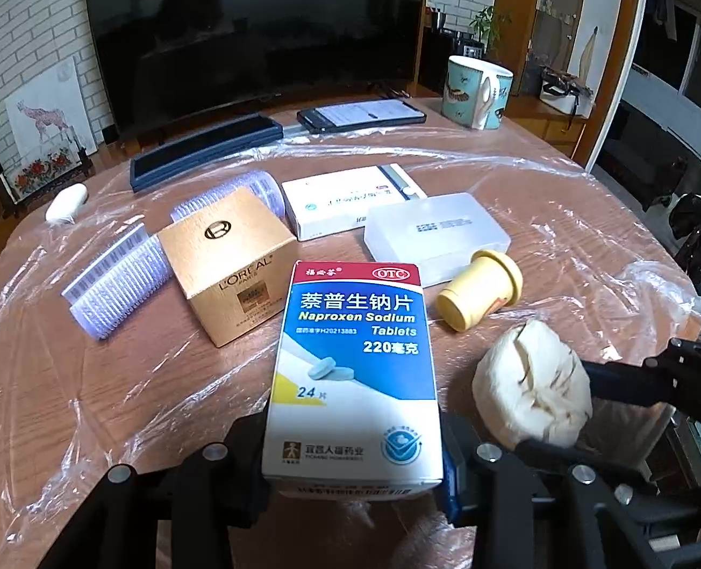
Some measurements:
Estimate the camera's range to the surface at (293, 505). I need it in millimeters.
114 millimeters.
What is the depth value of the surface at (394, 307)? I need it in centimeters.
10.4 centimeters.
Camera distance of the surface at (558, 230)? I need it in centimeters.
23.8 centimeters.
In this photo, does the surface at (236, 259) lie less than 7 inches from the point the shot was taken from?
Yep.
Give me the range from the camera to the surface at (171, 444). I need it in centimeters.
12.6 centimeters.
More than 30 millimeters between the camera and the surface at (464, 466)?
Yep.
